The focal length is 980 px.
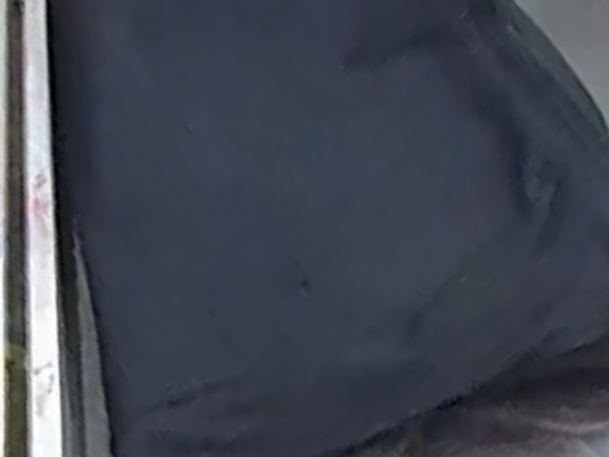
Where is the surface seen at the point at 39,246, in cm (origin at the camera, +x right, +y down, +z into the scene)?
(-17.9, 1.2, 65.8)

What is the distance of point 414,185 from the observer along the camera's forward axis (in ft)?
2.13

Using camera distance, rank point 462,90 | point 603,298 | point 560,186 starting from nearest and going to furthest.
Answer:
1. point 603,298
2. point 560,186
3. point 462,90

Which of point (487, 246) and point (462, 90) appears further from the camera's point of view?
point (462, 90)

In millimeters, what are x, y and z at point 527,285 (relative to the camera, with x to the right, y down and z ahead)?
(131, 33, 577)

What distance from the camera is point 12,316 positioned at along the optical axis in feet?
2.04

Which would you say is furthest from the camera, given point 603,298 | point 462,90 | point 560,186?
point 462,90

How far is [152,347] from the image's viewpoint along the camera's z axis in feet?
1.95

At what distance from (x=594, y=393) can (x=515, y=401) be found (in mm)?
50

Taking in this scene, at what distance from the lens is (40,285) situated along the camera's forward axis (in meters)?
0.64

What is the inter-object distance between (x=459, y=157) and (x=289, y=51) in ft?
0.61

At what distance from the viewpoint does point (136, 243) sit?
0.65m

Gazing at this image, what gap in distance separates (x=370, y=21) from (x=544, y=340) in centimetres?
32.0

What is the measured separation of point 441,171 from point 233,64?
0.20 meters

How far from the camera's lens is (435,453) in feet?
1.92

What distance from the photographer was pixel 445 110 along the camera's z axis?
68.8 centimetres

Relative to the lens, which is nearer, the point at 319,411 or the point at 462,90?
the point at 319,411

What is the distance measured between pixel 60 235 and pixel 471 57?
0.32 m

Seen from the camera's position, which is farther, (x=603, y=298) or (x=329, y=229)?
(x=329, y=229)

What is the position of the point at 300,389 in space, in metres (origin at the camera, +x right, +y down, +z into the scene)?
(-0.003, 0.094, 0.568)

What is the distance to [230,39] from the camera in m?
0.78

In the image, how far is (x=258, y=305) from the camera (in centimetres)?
60.3

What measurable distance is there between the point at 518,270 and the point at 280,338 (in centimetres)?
14.8
